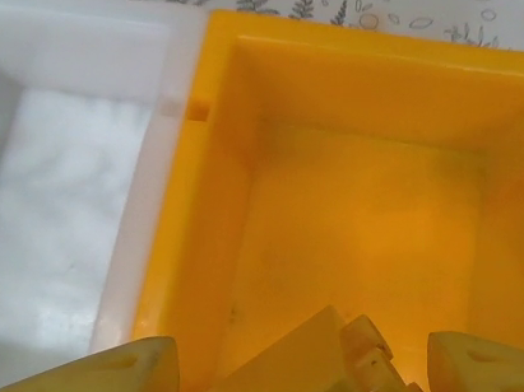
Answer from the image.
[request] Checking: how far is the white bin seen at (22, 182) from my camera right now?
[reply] 9.3 inches
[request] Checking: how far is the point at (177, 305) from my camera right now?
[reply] 5.7 inches
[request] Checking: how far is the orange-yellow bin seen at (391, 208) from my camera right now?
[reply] 8.3 inches
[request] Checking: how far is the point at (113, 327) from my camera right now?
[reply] 5.5 inches
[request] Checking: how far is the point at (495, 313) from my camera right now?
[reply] 7.0 inches
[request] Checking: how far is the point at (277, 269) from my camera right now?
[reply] 8.4 inches
